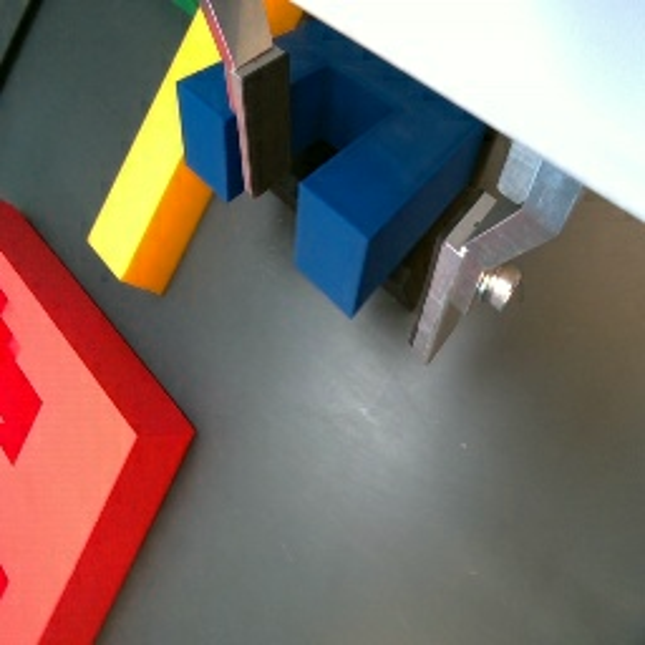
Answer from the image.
Query: Compute the depth of the spot at x=71, y=550 in camera coordinates. I need it in cm. Round it.
Result: 20 cm
Query: How far off is the spot at x=44, y=502 from whoever took this picture (cm)? Round it.
Result: 21 cm
Query: what depth is the spot at x=235, y=260 at
I need it in cm. Round it.
Result: 25 cm
